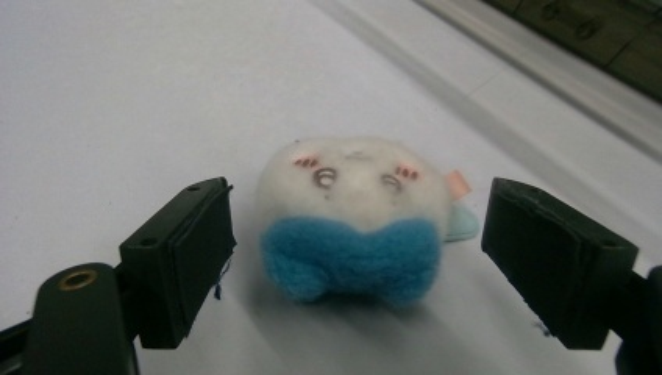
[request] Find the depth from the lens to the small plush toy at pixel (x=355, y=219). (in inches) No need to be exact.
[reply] 4 in.
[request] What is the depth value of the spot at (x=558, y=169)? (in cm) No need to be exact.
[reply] The camera is 16 cm from the spot at (x=558, y=169).
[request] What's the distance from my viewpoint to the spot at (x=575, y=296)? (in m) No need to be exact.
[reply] It's roughly 0.07 m from the lens.
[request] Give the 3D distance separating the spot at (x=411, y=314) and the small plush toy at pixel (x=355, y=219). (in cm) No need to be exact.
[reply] Roughly 4 cm in a straight line.
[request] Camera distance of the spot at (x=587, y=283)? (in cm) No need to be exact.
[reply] 7 cm from the camera.
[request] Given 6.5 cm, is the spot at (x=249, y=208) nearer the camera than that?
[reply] No
